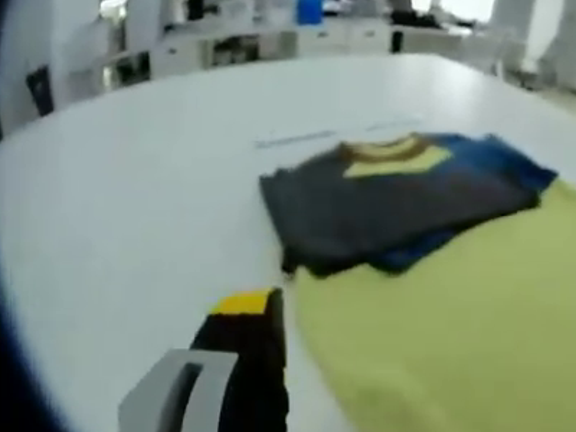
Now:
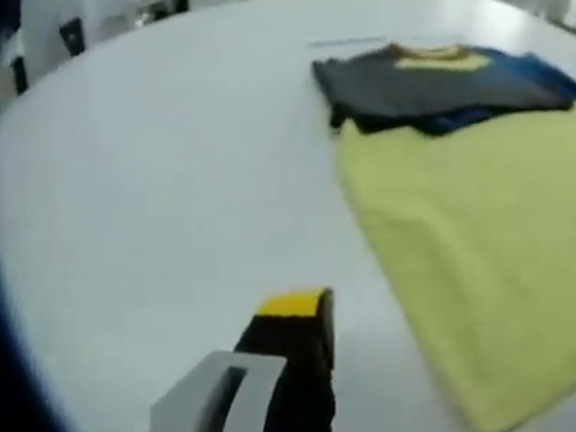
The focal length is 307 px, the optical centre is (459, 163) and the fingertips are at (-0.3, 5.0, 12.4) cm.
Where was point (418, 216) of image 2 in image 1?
[386, 380]
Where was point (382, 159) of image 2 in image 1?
[340, 309]
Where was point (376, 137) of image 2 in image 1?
[332, 280]
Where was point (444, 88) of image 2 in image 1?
[400, 205]
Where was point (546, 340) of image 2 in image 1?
out of view
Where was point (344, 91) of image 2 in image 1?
[294, 222]
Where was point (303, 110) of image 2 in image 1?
[251, 240]
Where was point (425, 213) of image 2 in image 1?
[393, 376]
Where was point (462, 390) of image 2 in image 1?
out of view
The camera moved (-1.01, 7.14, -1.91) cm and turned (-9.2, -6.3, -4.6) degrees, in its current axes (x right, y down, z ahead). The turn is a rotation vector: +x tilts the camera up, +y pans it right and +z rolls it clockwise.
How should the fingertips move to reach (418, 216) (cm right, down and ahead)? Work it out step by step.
In image 1: (386, 380)
Lens distortion: too large to triangulate
Estimated depth ≈ 19.1 cm
Right of the camera = (x − centre x) × depth ÷ focal length = (418 − 459) × 19.1 ÷ 307 = -2.6 cm
Down from the camera = (y − centre y) × depth ÷ focal length = (216 − 163) × 19.1 ÷ 307 = 3.3 cm
Offset = (right, down, depth) − fingertips = (-2.6, 3.3, 19.1) − (-0.3, 5.0, 12.4) = (-2.3, -1.7, 6.7) cm
Between the fingers? no
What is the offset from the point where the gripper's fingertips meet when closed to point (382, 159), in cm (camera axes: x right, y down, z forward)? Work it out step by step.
In image 1: (340, 309)
Lens distortion: too large to triangulate
Estimated depth ≈ 22.8 cm
Right of the camera = (x − centre x) × depth ÷ focal length = (382 − 459) × 22.8 ÷ 307 = -5.7 cm
Down from the camera = (y − centre y) × depth ÷ focal length = (159 − 163) × 22.8 ÷ 307 = -0.3 cm
Offset = (right, down, depth) − fingertips = (-5.7, -0.3, 22.8) − (-0.3, 5.0, 12.4) = (-5.4, -5.3, 10.4) cm
Between the fingers? no
